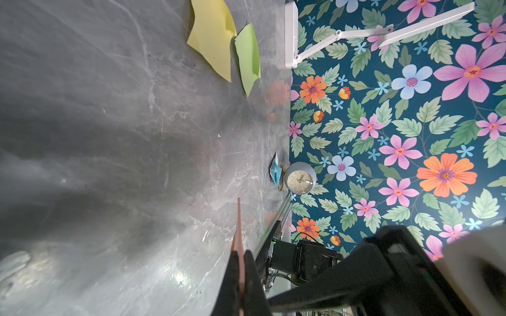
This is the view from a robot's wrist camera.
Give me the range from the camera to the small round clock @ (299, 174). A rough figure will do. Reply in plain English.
The z-distance from the camera to the small round clock @ (299, 174) is 50 centimeters.
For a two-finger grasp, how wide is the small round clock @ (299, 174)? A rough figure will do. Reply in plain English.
To fit around the small round clock @ (299, 174), the fingers should spread 9 centimeters.
